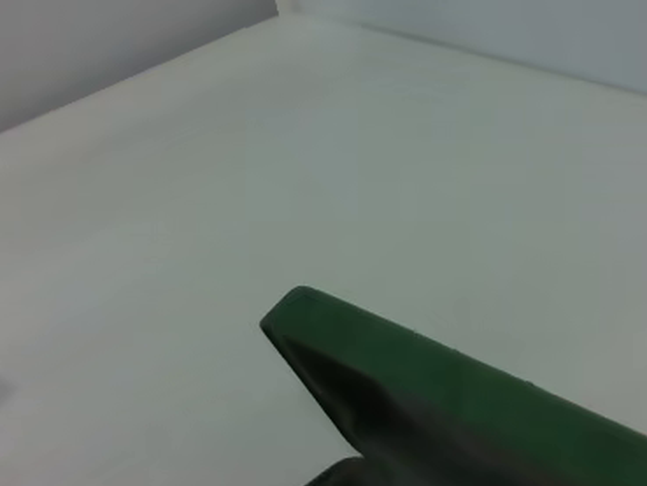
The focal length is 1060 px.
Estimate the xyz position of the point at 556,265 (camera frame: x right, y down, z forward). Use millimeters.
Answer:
(86, 8, 388)

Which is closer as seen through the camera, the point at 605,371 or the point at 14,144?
the point at 605,371

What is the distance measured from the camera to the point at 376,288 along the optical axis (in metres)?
0.40

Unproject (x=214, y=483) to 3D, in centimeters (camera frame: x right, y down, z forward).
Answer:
(-3.4, 7.5, 32.9)

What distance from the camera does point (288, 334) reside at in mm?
261

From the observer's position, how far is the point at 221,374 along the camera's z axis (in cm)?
37.9

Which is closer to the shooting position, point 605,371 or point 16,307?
point 605,371

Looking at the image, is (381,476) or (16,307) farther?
(16,307)

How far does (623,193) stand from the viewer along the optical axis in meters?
0.42

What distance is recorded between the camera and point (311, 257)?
43.5 centimetres

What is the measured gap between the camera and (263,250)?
0.45 meters

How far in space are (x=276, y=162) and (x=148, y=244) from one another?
0.266ft

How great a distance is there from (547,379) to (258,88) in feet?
1.08

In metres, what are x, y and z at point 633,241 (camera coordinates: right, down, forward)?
(0.115, -0.001, 0.390)

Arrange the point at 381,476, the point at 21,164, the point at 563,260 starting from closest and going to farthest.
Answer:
the point at 381,476 → the point at 563,260 → the point at 21,164

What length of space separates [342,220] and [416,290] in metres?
0.07

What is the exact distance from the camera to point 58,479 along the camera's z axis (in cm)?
35.0

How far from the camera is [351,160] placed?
19.88 inches

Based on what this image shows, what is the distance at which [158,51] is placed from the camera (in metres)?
0.71

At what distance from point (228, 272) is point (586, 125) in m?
0.17

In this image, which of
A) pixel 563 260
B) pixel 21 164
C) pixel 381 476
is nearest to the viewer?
pixel 381 476

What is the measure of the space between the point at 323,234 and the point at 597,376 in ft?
0.51

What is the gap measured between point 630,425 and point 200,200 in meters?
0.26
